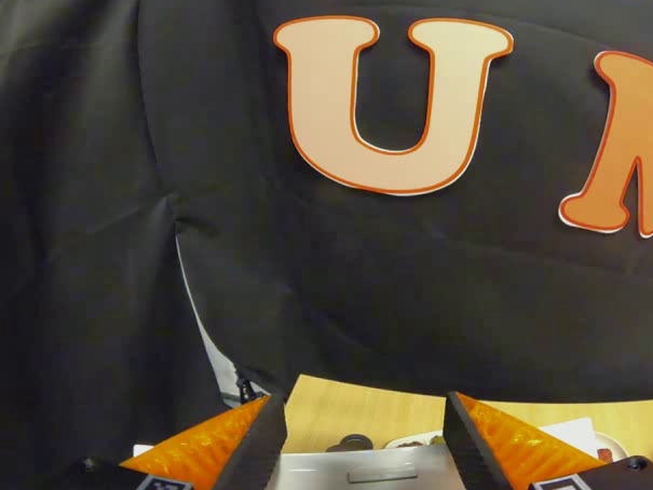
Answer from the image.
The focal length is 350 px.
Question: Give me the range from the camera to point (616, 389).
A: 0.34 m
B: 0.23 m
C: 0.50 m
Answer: C

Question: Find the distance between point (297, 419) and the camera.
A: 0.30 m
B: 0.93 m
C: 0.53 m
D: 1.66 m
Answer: C

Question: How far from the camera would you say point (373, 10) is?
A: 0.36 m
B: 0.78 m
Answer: A

